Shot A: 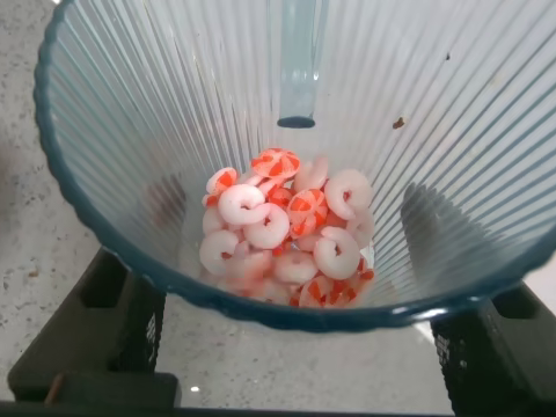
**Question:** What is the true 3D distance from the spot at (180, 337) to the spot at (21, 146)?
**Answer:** approx 17.0 centimetres

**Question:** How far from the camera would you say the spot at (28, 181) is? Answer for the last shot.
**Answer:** I'd estimate 23.3 centimetres.

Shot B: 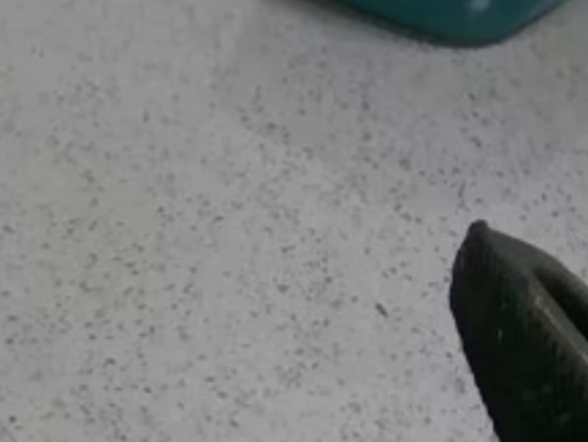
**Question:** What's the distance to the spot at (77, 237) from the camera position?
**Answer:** 36.5 centimetres, roughly.

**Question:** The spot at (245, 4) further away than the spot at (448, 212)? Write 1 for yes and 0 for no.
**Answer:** 1

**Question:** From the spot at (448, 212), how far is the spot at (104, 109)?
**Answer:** Around 16.7 centimetres, point to point.

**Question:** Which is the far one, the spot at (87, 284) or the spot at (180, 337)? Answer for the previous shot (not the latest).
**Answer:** The spot at (180, 337) lies farther out.

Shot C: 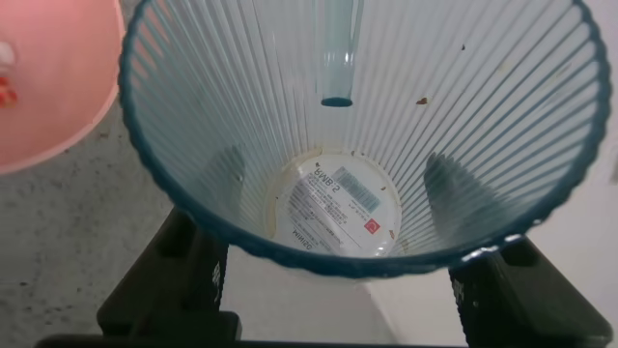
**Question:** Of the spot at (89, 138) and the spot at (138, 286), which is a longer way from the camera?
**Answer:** The spot at (89, 138) lies farther out.

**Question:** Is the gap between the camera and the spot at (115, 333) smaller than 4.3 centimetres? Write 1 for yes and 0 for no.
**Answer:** 0

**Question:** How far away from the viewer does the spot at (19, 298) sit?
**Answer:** About 16.6 centimetres from the camera.

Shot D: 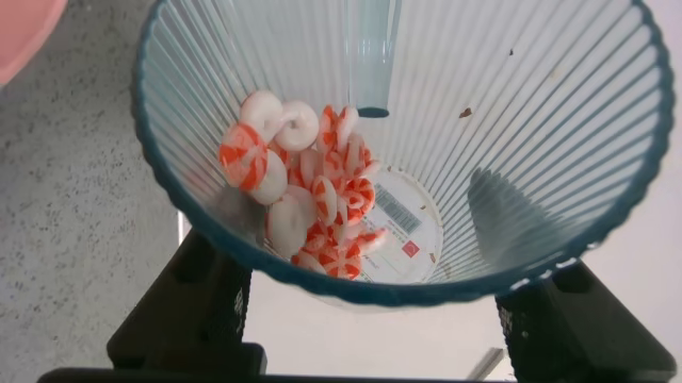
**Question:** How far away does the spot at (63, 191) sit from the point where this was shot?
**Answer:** Estimated at 21.2 centimetres.

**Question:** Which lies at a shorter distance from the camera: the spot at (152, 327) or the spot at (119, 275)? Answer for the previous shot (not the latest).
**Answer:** Should be the spot at (152, 327).

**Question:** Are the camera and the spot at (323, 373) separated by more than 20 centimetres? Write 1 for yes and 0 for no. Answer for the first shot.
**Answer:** 1

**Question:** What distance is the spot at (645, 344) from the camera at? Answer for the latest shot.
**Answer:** Roughly 6.6 centimetres.

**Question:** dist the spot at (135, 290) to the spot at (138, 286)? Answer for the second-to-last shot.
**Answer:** About 0.1 centimetres.

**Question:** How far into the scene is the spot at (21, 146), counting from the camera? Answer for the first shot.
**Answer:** 23.6 centimetres or so.

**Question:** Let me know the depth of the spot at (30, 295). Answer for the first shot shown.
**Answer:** I'd estimate 21.5 centimetres.

